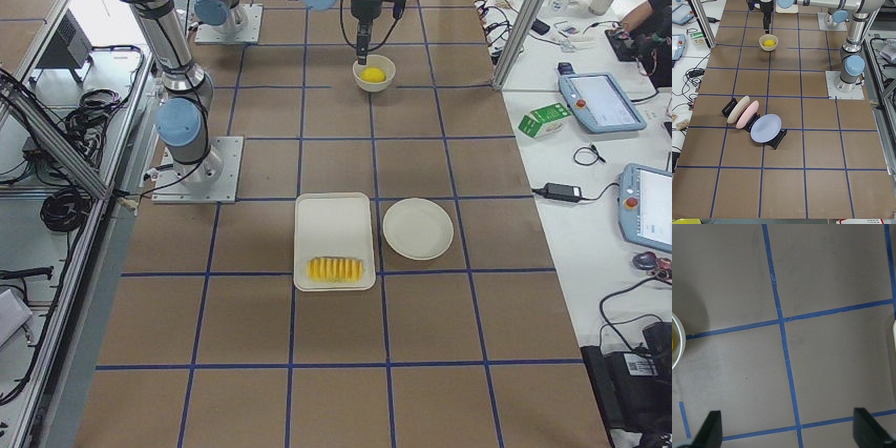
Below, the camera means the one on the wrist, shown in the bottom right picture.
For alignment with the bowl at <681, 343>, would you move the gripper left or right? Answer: It's left for the bowl at <681, 343>.
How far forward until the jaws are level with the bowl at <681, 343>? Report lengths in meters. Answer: 0.233 meters from the fingertips.
